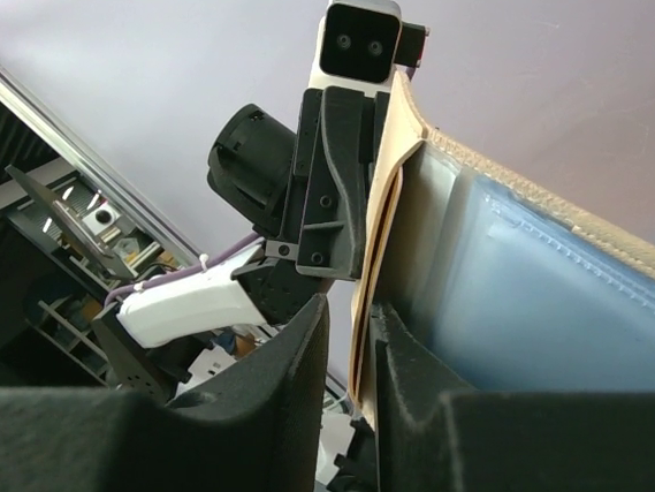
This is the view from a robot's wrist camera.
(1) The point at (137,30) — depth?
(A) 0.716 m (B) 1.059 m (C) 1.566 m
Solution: A
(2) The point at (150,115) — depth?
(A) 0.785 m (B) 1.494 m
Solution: A
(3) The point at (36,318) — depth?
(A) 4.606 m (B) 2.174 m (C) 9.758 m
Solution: A
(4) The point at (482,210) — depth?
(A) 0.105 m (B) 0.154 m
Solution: A
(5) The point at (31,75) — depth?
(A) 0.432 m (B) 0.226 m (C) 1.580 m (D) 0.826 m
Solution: D
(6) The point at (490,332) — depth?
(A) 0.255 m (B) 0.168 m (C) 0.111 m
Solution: C
